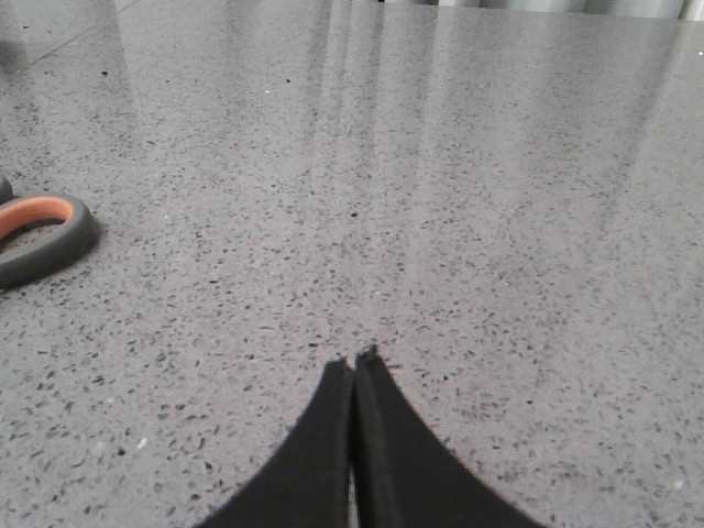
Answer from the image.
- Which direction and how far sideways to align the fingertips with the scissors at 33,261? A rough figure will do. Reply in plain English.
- Best guess: 12 cm to the left.
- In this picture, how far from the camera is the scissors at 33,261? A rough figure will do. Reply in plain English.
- The depth is 20 cm.
